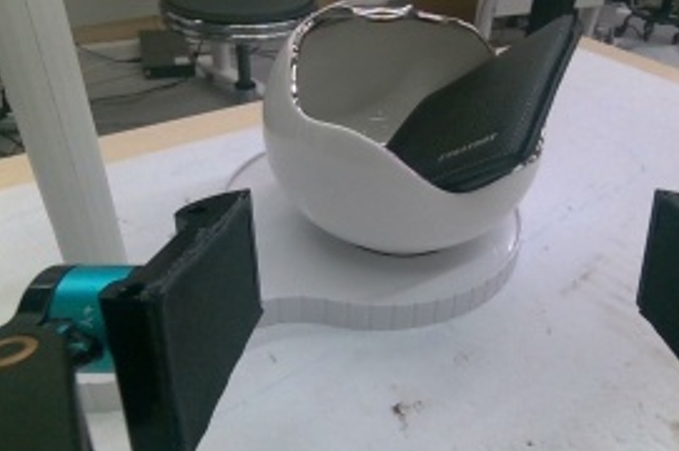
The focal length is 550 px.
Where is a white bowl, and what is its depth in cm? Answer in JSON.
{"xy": [347, 169], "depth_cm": 21.7}
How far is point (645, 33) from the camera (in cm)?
291.4
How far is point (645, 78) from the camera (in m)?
0.567
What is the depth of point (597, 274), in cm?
29.6
